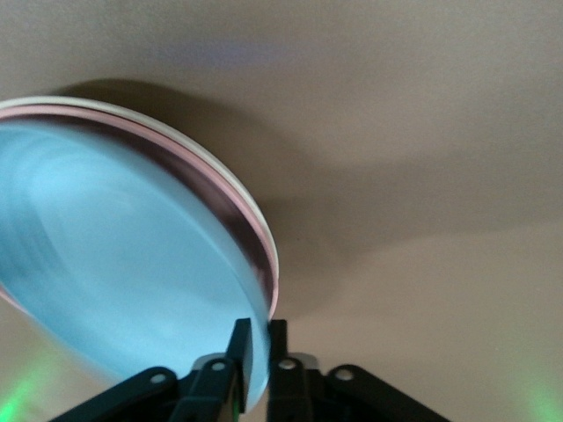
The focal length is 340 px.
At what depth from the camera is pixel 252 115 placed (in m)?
0.166

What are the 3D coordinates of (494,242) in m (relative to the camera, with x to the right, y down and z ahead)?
(0.122, 0.017, 0.196)

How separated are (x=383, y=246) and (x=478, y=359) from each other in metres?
0.144

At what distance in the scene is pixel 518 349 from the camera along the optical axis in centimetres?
25.1

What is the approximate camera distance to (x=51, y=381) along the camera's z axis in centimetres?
34.4

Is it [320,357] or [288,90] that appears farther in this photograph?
[320,357]

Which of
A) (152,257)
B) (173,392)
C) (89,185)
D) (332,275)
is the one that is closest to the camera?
(173,392)

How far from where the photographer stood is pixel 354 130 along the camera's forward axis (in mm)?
165

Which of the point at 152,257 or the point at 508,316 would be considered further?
the point at 508,316

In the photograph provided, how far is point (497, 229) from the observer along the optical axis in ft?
0.625

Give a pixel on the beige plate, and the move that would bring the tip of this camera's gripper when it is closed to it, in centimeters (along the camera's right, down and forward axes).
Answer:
(130, 114), offset (-6.1, -10.5, -0.6)

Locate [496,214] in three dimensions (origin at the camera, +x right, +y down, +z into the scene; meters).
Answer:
(0.116, 0.001, 0.184)

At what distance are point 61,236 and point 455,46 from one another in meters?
0.223

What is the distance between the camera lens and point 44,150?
0.529 feet

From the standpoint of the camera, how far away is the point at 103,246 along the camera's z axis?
7.71 inches

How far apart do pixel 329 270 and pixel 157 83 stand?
5.84 inches

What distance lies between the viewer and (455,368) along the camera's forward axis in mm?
275

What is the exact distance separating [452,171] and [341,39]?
0.086 m
